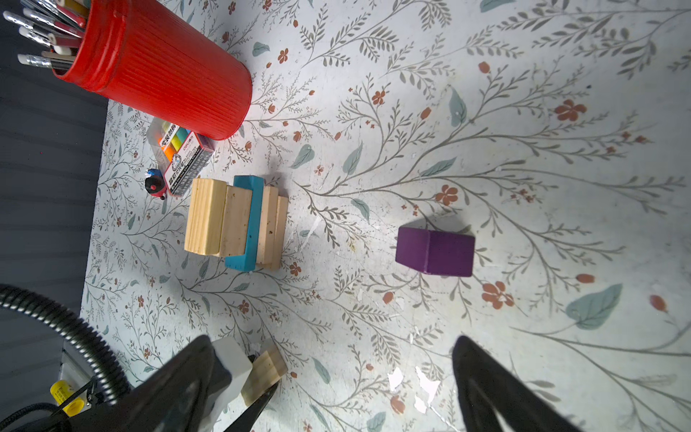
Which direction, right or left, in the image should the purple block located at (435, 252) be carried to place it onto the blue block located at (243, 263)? left
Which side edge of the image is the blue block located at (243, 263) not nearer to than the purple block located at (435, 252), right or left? right
